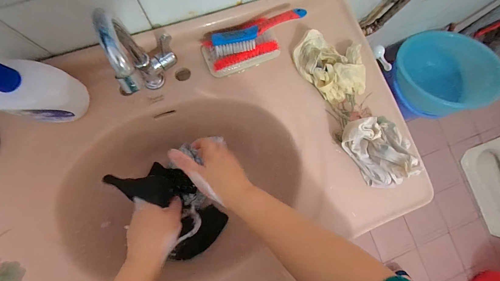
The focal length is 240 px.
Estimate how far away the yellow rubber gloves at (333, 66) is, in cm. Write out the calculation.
Edges: (308, 30), (363, 93)
Real size across the view ~ 14.9 cm
Apparent size = sqrt((363 - 308)**2 + (93 - 30)**2) = 84 px
Depth = focal length * real size / apparent size = 240 * 14.9 / 84 = 42.6 cm
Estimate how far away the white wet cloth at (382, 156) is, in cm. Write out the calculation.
Edges: (355, 120), (399, 184)
Real size across the view ~ 12.8 cm
Apparent size = sqrt((399 - 355)**2 + (184 - 120)**2) = 78 px
Depth = focal length * real size / apparent size = 240 * 12.8 / 78 = 39.4 cm
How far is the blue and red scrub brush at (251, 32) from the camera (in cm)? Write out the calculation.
Edges: (205, 43), (306, 12)
Real size across the view ~ 17.2 cm
Apparent size = sqrt((306 - 205)**2 + (43 - 12)**2) = 106 px
Depth = focal length * real size / apparent size = 240 * 17.2 / 106 = 38.9 cm
